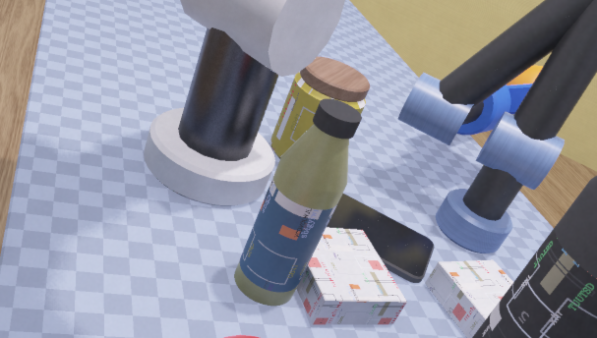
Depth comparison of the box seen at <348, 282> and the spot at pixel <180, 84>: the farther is the spot at pixel <180, 84>.
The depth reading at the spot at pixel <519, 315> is 405 millimeters.
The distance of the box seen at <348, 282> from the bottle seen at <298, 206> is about 95 millimeters.
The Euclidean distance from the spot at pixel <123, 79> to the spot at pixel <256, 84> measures 242 millimeters.
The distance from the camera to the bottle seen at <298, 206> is 424 millimeters.
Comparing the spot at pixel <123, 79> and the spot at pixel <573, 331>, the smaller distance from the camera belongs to the spot at pixel <573, 331>.
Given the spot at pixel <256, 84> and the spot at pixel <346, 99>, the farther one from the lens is the spot at pixel <346, 99>.
